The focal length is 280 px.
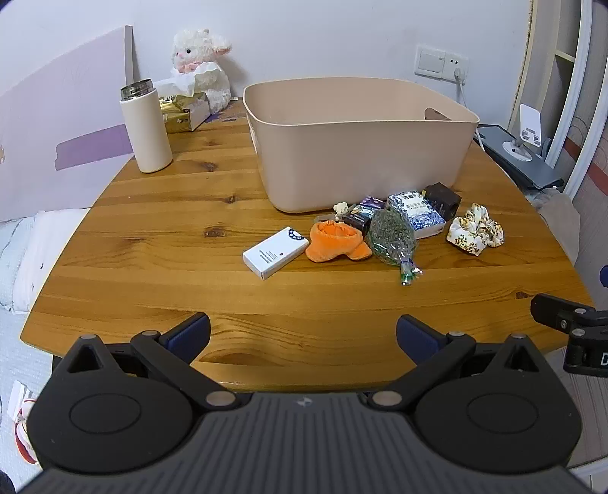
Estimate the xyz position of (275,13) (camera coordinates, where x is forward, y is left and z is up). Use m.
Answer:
(0.528, 0.072, 0.587)

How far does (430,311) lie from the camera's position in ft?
0.78

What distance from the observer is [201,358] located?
208mm

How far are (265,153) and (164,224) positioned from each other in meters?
0.16

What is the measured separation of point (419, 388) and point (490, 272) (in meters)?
0.27

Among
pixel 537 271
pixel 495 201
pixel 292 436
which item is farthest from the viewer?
pixel 495 201

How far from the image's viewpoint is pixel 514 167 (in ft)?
1.79

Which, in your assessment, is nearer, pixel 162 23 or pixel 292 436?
pixel 292 436

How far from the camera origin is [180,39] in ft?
1.59

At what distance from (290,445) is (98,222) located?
420 mm

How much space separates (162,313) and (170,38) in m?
0.73

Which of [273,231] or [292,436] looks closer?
[292,436]

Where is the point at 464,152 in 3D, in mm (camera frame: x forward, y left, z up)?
(313, -209, 124)

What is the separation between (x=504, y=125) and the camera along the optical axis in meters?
0.73

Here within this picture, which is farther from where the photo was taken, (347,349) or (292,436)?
(347,349)

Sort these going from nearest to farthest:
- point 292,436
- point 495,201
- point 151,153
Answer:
point 292,436 → point 495,201 → point 151,153

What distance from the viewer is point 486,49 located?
1.812ft

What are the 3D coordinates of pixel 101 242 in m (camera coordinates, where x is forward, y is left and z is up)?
(0.304, 0.267, 0.007)

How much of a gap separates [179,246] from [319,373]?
0.20 meters

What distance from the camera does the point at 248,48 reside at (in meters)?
0.60

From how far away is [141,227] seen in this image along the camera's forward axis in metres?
0.32

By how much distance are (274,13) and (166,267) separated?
66.3 cm

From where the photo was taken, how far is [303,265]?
0.911 feet
